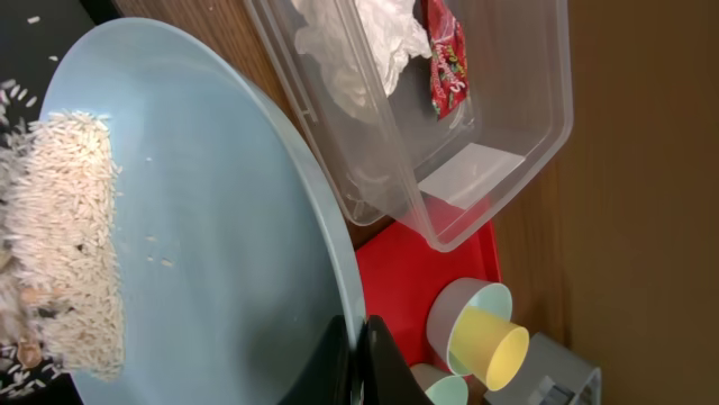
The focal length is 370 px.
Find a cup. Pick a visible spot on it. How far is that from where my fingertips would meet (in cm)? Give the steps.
Where the fingertips would meet: at (356, 332), depth ≈ 9.5 cm
Cup: at (490, 341), depth ≈ 39.2 cm
Forward = object depth - fingertip depth = 39.2 - 9.5 = 29.7 cm
Right of the fingertips ≈ 14.2 cm
Down from the fingertips ≈ 11.5 cm
Straight-line distance = √(forward² + right² + down²) = √(29.7² + 14.2² + 11.5²) = 34.9 cm
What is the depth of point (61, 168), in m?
0.162
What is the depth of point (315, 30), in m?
0.245
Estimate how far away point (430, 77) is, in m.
0.329
